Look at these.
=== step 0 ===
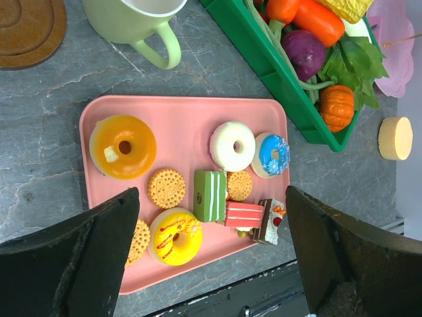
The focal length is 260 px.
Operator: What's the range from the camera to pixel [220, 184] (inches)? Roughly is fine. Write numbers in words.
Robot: thirteen inches
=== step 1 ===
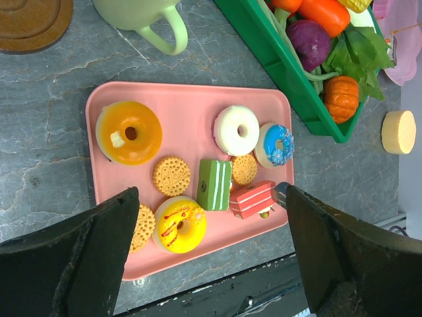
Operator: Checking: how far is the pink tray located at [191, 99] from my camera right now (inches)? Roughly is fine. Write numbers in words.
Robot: thirteen inches
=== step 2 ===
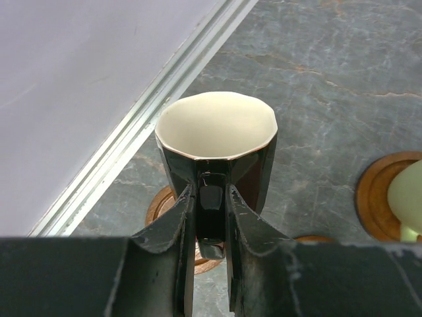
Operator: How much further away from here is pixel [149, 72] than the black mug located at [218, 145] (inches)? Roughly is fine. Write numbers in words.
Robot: nine inches
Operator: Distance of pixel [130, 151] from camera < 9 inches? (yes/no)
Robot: no
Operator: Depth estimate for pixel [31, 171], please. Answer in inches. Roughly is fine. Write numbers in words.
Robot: twelve inches
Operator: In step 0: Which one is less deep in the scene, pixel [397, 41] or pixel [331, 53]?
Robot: pixel [331, 53]
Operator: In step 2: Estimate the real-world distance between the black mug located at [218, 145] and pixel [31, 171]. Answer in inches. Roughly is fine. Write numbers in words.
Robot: eleven inches
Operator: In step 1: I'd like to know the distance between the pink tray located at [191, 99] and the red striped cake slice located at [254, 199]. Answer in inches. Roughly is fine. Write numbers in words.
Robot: six inches
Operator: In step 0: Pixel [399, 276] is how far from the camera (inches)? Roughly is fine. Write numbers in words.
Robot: two inches
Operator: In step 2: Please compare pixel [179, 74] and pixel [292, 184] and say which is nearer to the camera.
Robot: pixel [292, 184]
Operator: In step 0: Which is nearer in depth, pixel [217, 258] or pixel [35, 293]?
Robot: pixel [35, 293]
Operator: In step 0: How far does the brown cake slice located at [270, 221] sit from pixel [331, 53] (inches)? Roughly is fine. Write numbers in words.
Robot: eleven inches
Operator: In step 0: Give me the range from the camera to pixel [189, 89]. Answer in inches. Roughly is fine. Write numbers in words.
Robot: thirteen inches
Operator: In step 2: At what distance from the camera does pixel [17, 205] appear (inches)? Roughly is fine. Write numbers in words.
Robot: thirteen inches
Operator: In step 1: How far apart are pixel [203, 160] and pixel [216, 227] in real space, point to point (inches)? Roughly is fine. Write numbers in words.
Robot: four inches
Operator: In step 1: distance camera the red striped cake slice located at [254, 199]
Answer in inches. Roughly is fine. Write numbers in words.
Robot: fourteen inches
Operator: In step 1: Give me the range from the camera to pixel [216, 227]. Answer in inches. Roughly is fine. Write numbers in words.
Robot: fourteen inches
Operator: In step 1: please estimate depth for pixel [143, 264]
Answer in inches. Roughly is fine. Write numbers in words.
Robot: twelve inches
